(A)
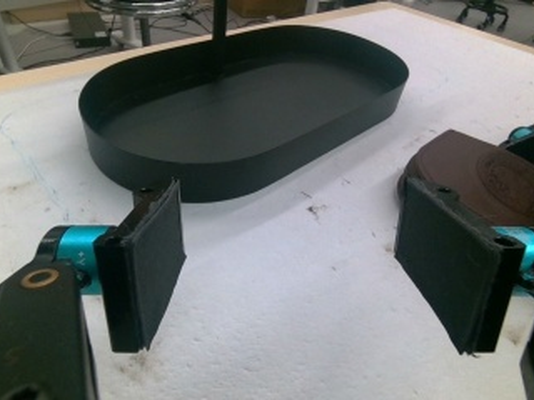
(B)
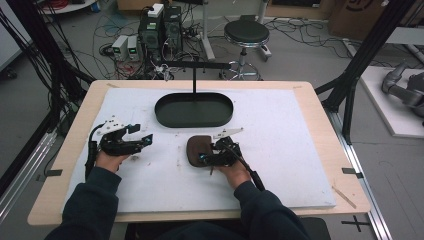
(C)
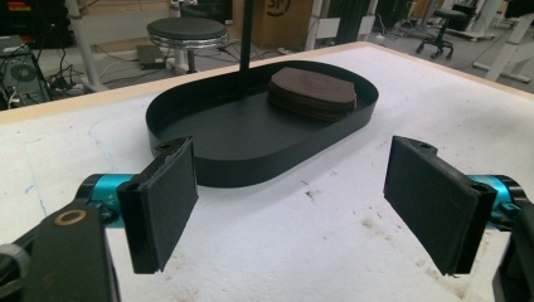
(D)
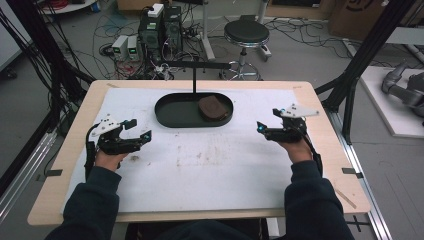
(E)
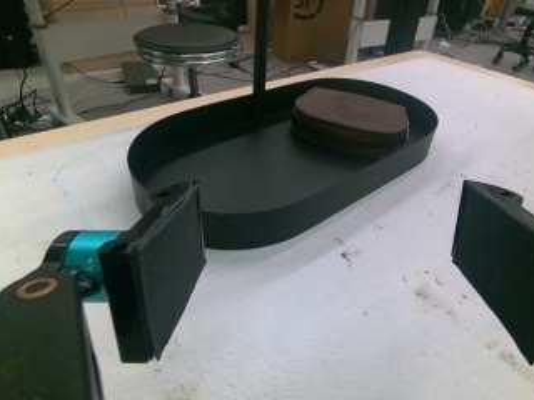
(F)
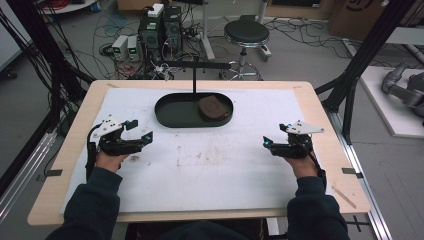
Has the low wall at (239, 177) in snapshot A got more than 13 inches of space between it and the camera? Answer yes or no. no
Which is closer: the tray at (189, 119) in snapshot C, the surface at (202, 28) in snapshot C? tray at (189, 119) in snapshot C
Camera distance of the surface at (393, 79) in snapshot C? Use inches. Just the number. 18.8
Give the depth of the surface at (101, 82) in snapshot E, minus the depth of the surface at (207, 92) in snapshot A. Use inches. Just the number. 71.4
